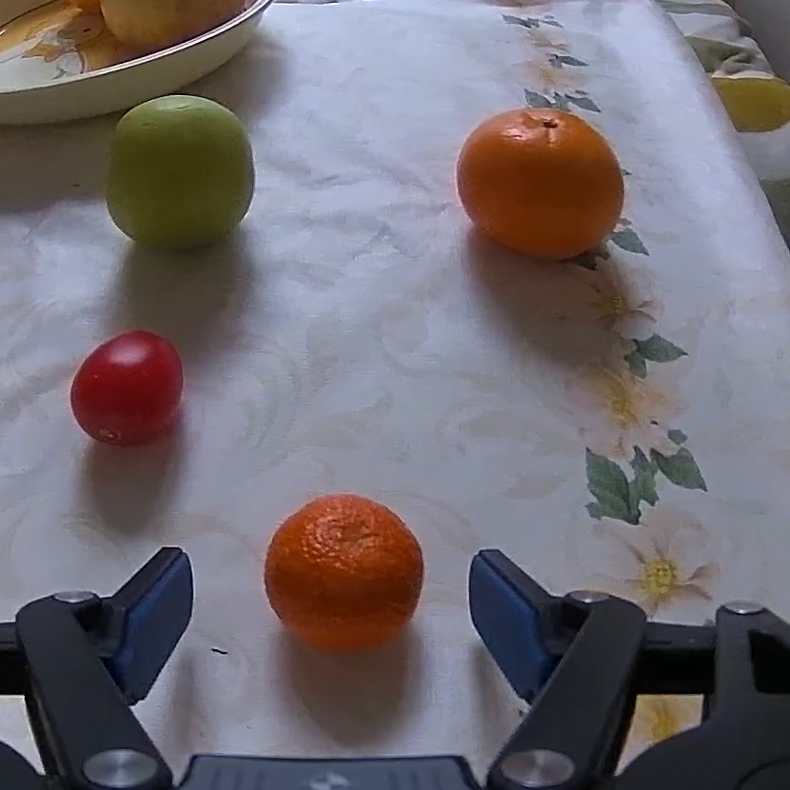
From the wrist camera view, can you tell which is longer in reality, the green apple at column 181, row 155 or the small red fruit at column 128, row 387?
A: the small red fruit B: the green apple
B
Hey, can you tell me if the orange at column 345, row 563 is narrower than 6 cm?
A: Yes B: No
A
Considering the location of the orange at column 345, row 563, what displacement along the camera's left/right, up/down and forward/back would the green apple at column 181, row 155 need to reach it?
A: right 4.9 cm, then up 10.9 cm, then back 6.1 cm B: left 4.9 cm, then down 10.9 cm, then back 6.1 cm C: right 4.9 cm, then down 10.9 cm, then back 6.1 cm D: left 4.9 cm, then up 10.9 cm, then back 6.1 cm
C
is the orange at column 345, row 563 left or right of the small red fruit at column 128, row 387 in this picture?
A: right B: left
A
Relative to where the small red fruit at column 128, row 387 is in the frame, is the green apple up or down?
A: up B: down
A
